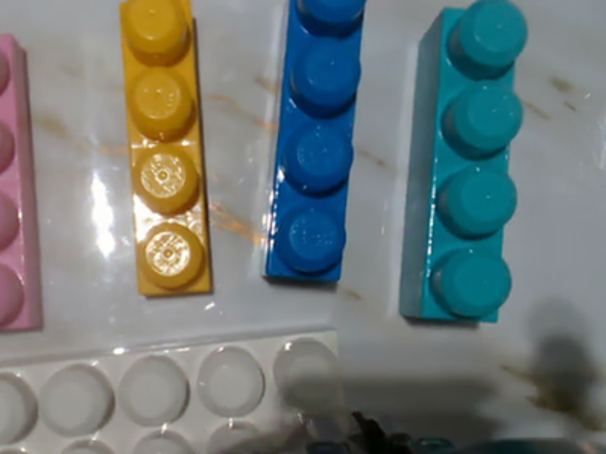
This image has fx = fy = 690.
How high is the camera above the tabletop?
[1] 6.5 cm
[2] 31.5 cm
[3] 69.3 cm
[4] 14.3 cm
2
